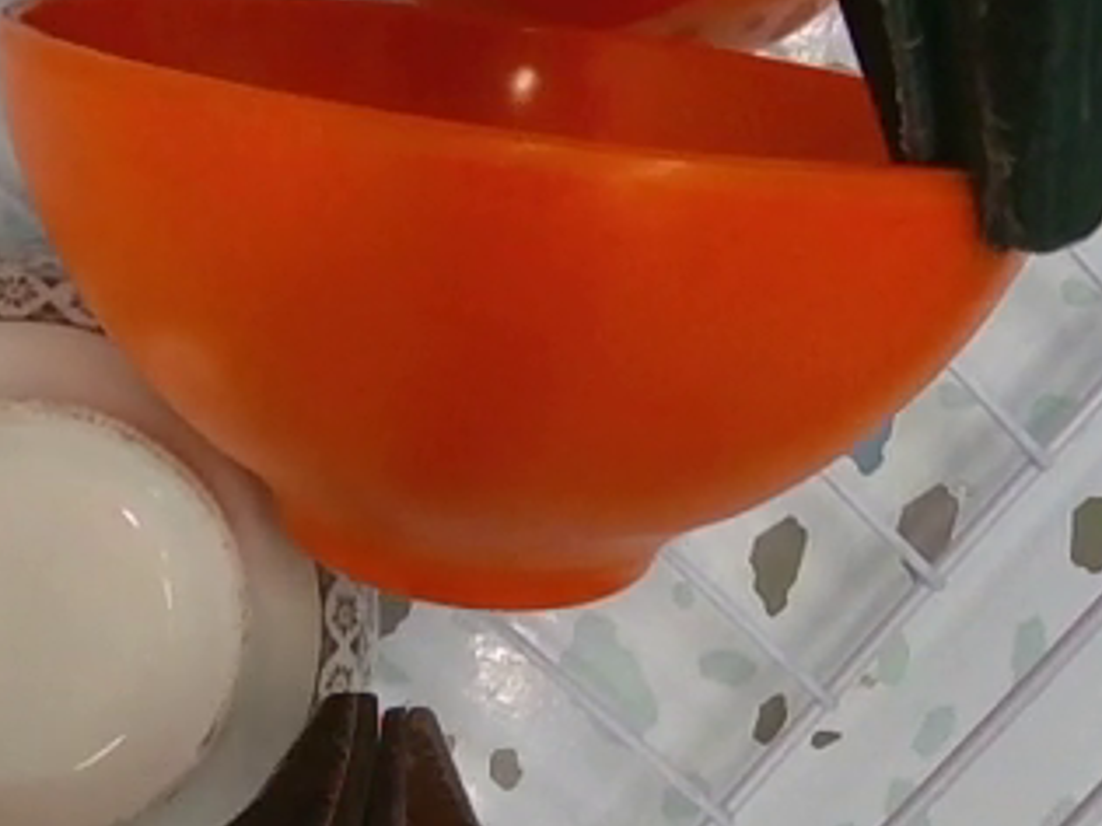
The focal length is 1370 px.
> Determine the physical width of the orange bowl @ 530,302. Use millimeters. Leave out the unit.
82
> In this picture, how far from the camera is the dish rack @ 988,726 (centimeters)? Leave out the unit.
27.8
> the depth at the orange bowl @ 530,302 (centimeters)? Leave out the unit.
10.9
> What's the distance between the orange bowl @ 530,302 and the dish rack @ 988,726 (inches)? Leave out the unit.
8.1
